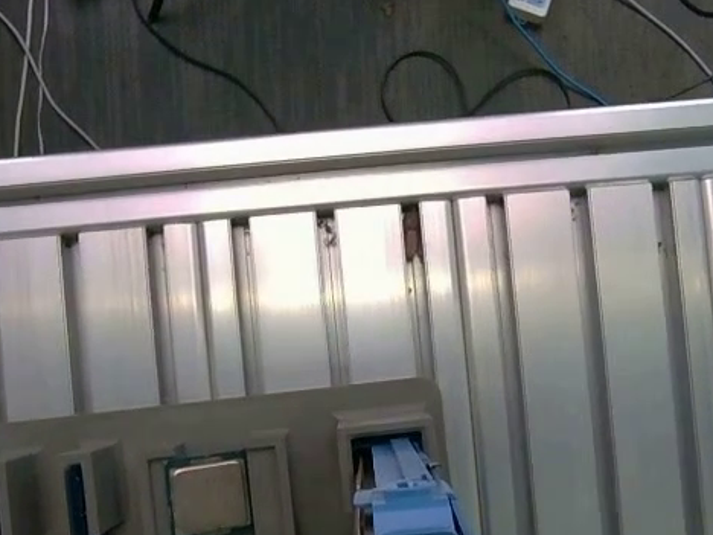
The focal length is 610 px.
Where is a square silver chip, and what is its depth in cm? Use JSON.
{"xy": [209, 493], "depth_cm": 26.0}
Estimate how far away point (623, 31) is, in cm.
115.0
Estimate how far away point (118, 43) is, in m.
1.128
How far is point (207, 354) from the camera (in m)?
0.282
